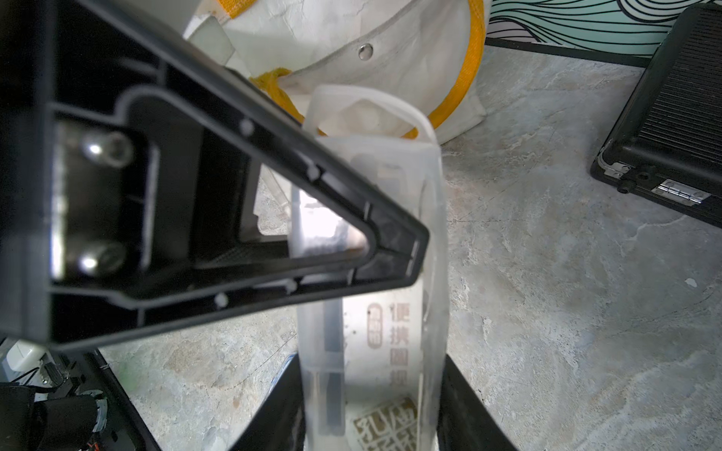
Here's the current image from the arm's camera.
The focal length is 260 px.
What's the camera's distance to the spot at pixel (129, 52)?
a. 44 millimeters b. 28 millimeters
a.

Camera distance of the spot at pixel (304, 339)?
a. 141 millimeters b. 19 millimeters c. 37 millimeters d. 72 millimeters
d.

How far away from the viewer does the spot at pixel (591, 199) sit?
a. 105 millimeters b. 292 millimeters c. 208 millimeters d. 148 millimeters
b.

Judging from the image, how far is the spot at pixel (635, 317) from the spot at pixel (590, 75)?
a. 178 millimeters b. 303 millimeters c. 104 millimeters
b.

Between the spot at pixel (128, 13) and the spot at pixel (516, 295), which is further from where the shot was taken?
a. the spot at pixel (516, 295) b. the spot at pixel (128, 13)
a.

depth check: the spot at pixel (635, 317) vs the spot at pixel (590, 75), which is farther
a. the spot at pixel (590, 75) b. the spot at pixel (635, 317)
a.

